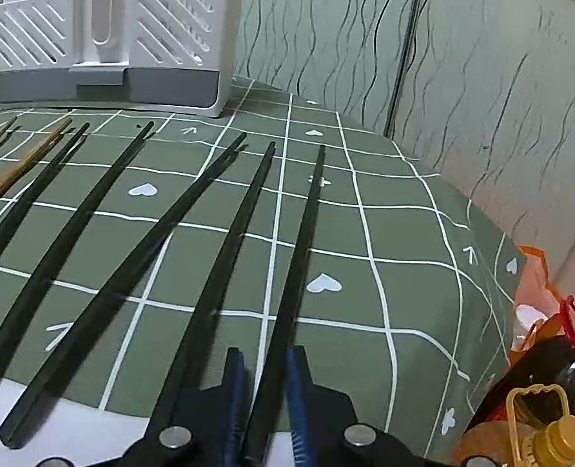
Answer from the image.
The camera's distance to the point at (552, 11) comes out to 45.7cm.
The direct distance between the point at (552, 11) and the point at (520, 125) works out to 21.5cm.
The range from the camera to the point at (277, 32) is 61.6cm.
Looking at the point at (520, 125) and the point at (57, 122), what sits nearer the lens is the point at (57, 122).
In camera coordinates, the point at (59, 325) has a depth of 12.4cm.
